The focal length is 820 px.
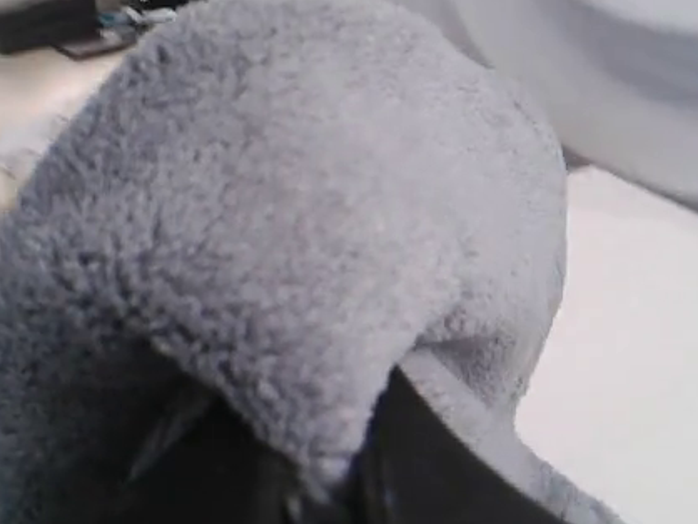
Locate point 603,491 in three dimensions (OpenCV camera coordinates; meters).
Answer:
(0.150, 0.135, 0.511)

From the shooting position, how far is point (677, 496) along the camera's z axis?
0.503 m

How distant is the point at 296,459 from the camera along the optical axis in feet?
0.284

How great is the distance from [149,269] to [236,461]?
2.5 centimetres

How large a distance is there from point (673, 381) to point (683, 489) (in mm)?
107

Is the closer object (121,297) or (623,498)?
(121,297)

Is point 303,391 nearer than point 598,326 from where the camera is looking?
Yes

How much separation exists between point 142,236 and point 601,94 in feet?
2.611

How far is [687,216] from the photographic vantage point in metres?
0.807

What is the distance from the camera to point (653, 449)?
53.8 cm

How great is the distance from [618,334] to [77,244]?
607mm

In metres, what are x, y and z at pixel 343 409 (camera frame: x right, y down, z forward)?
(-0.001, 0.016, 0.090)

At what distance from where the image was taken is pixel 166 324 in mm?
92

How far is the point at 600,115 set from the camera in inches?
32.73

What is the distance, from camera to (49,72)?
5.612 feet

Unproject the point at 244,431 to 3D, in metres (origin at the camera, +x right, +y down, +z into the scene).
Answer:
(-0.011, 0.018, 0.087)

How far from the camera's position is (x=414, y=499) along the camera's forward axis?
0.074 metres

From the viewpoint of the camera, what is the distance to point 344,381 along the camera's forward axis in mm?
90

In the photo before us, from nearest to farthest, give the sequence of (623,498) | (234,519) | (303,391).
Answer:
1. (234,519)
2. (303,391)
3. (623,498)

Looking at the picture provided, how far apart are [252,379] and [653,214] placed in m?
0.788

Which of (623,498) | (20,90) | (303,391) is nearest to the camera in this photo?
(303,391)

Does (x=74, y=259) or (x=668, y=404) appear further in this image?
(x=668, y=404)

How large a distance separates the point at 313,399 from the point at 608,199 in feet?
2.673
